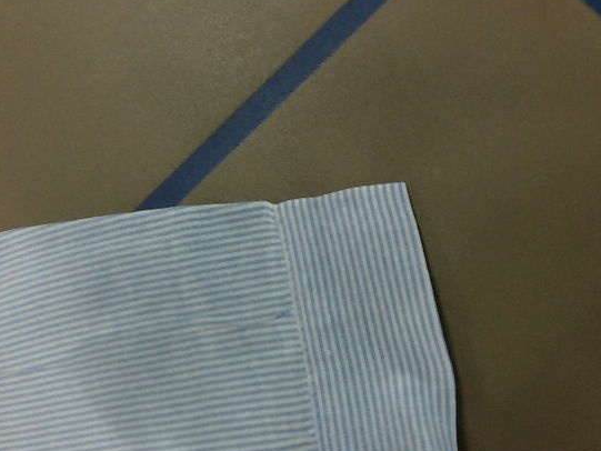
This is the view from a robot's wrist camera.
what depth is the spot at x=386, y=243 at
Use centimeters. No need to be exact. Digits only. 16
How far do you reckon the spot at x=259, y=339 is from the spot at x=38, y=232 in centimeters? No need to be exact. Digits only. 10
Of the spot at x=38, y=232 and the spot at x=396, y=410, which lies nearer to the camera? spot at x=396, y=410
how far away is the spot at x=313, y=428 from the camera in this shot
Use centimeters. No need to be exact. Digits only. 16
